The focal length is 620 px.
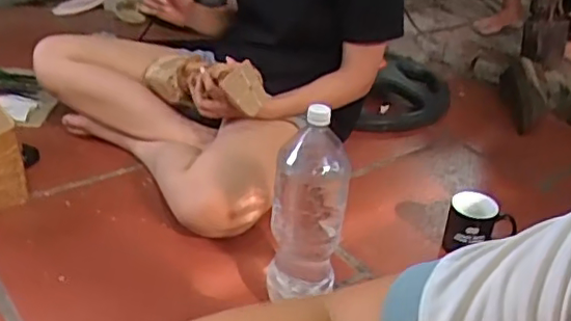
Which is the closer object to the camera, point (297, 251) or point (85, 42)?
point (297, 251)

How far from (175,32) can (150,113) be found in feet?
2.234

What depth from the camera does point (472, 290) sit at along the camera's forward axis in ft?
0.907

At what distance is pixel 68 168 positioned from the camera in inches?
51.48

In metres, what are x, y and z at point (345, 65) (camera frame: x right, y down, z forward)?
(0.121, -0.190, 1.256)

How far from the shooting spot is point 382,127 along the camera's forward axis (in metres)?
1.438

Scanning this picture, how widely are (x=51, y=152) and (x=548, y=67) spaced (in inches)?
47.66

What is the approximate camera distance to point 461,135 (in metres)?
1.447

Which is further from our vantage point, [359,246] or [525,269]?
[359,246]

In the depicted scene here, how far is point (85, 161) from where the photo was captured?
132.1 cm

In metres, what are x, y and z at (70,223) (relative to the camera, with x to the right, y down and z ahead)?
(-0.374, 0.111, 1.077)

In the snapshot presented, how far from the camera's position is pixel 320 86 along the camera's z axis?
1.227 meters

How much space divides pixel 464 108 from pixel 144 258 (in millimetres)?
913

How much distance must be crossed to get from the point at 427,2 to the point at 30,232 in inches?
58.81

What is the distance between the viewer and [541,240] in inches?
10.68

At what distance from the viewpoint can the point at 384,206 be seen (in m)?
1.176

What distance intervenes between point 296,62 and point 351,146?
22.9cm

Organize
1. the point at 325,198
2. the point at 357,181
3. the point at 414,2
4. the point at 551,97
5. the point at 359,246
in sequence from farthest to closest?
the point at 414,2, the point at 551,97, the point at 357,181, the point at 359,246, the point at 325,198

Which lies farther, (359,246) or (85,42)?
(85,42)

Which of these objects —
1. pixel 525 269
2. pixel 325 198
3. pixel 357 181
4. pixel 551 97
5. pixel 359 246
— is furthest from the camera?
pixel 551 97

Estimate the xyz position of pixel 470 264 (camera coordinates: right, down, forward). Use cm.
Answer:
(9.0, 5.0, 29.2)

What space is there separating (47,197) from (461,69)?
3.612ft

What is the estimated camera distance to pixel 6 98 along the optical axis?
1.410m
